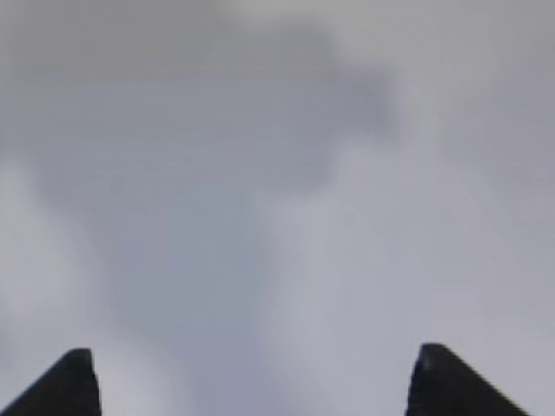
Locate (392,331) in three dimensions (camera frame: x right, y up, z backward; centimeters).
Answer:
(4.6, -5.0, -27.1)

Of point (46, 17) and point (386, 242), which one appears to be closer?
point (46, 17)

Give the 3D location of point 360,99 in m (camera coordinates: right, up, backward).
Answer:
(0.032, 0.042, -0.266)

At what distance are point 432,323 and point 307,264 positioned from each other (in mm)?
57

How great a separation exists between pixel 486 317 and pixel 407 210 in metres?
0.056

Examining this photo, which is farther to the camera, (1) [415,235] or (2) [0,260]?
(1) [415,235]

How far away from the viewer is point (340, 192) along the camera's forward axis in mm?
265

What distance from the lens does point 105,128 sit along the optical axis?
249 millimetres

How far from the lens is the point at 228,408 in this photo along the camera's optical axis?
0.260 m

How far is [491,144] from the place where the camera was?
276mm

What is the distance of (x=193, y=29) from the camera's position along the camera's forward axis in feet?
0.833

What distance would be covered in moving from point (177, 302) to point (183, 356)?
21mm

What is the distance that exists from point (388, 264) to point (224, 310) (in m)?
0.068

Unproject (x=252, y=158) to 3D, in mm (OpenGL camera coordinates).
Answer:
(-10, 19, -259)

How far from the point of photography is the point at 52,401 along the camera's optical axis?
94 millimetres

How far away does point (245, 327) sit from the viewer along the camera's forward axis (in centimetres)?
26.0

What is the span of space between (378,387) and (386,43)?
0.449ft

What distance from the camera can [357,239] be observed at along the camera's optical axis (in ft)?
0.877

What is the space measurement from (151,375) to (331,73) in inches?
5.32

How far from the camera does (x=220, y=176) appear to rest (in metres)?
0.257
